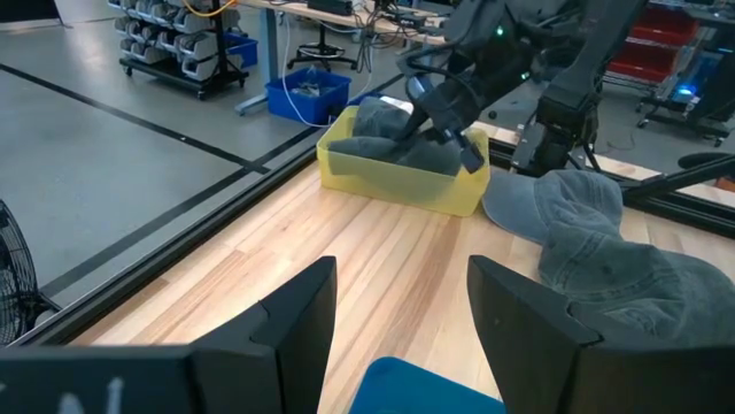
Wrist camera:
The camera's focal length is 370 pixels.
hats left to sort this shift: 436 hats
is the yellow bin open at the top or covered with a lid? open at the top
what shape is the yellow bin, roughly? rectangular
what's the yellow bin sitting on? the wooden tabletop
Give me the depth of the yellow bin at <391, 182>. Tell me briefly. 55 cm.
Could you check if the grey hat at <370, 146> is closer to the camera than 27 cm? (Y/N) N
Checking: how far is pixel <231, 135> from my camera right now? Answer in a sentence. It's about 262 cm away.
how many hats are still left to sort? There are 436 hats left to sort.
